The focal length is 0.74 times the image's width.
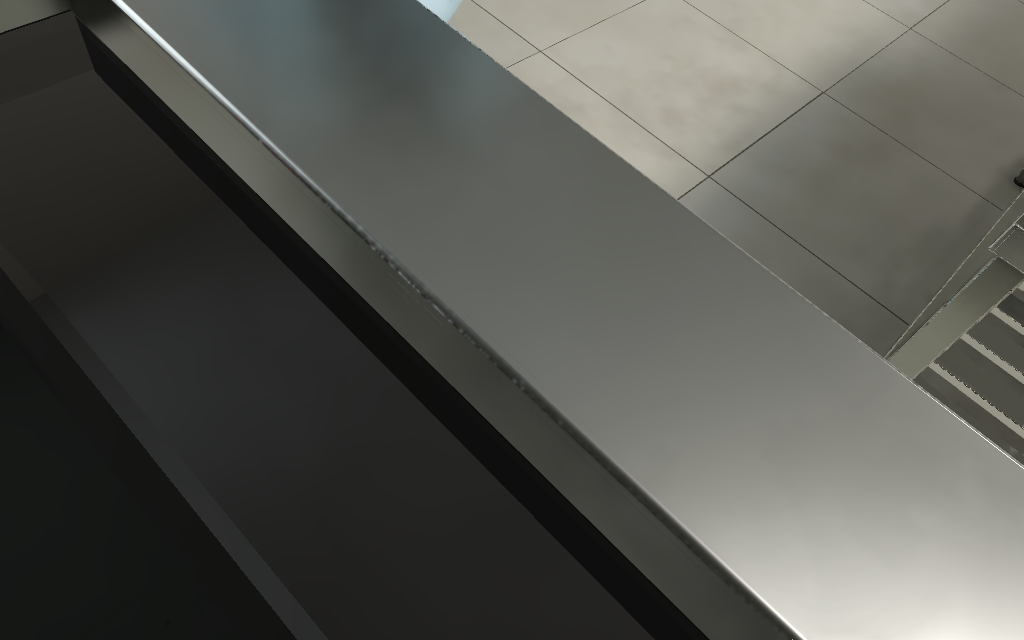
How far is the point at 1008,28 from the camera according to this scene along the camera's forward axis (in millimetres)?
2677

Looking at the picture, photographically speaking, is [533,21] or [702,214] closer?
[702,214]

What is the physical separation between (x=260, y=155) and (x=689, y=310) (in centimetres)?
9.5

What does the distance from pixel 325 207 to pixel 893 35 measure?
9.316ft

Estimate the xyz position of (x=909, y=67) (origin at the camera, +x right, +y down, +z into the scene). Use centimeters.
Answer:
(125.2, -79.5, 241.5)

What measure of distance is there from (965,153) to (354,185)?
8.126ft

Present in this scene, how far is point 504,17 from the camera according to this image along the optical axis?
2197mm

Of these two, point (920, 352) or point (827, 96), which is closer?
point (920, 352)

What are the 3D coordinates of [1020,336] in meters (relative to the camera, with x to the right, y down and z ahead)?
(1.194, 0.039, 1.801)

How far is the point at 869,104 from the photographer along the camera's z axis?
2257mm

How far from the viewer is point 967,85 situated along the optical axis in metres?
2.412

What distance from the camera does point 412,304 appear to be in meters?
0.148

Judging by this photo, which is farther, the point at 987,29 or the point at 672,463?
the point at 987,29

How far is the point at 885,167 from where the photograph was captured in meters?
2.092

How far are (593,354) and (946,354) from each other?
1.166 metres

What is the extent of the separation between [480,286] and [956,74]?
2807 millimetres

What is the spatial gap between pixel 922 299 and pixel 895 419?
190.4 cm

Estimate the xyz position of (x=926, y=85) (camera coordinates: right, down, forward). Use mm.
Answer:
(1281, -725, 2371)

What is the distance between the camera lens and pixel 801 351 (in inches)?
5.79

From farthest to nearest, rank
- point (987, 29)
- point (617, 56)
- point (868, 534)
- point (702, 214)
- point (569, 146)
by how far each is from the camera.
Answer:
point (987, 29) > point (617, 56) > point (702, 214) > point (569, 146) > point (868, 534)

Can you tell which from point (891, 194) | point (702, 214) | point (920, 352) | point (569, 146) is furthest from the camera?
point (891, 194)

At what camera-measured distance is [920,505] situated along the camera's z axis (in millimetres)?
132

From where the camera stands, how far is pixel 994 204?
6.822 ft
